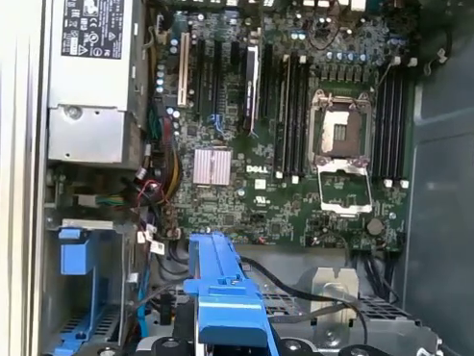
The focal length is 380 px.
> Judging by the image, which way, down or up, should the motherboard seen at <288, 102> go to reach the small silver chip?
down
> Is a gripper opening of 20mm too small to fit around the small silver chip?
yes
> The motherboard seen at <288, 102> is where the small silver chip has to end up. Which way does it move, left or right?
right
